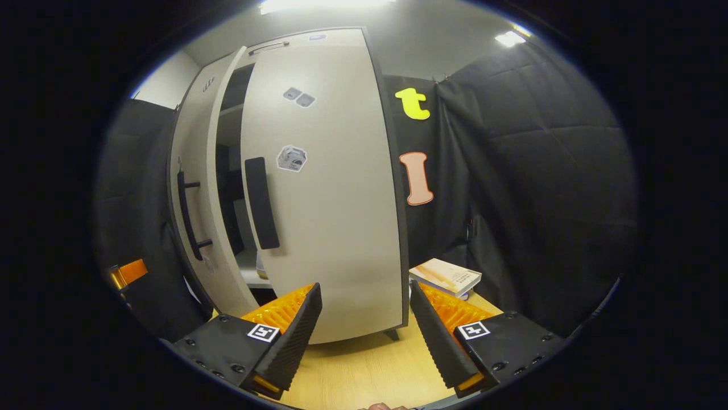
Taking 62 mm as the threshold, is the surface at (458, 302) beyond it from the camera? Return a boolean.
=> true
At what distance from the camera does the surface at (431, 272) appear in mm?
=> 653 mm
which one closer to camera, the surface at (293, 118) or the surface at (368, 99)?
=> the surface at (293, 118)
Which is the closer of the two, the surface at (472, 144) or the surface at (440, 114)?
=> the surface at (472, 144)
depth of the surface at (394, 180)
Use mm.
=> 303 mm
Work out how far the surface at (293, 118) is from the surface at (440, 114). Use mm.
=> 999 mm
